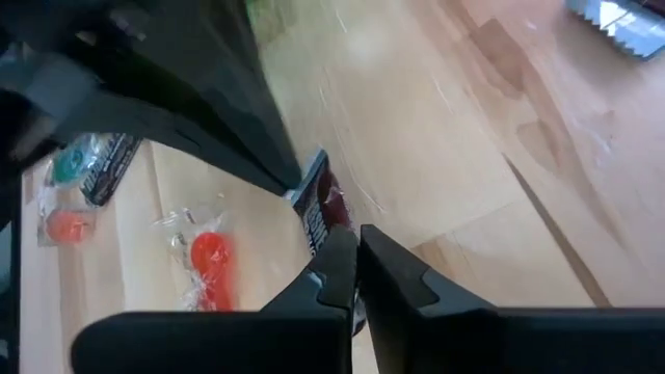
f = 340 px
<question>how far is it the spot at (180, 279) to the spot at (537, 304)
Answer in cm.</question>
<answer>16.8</answer>
<question>At what distance from the camera does the spot at (254, 203) appear? Answer in cm.</question>
<answer>16.7</answer>
<question>Please tell me the depth of the spot at (537, 304) as seen from the camera. Answer in cm.</question>
<answer>10.3</answer>
<question>Of the spot at (91, 149) and the spot at (203, 207), which sits deeper in the scene?</question>
<answer>spot at (91, 149)</answer>
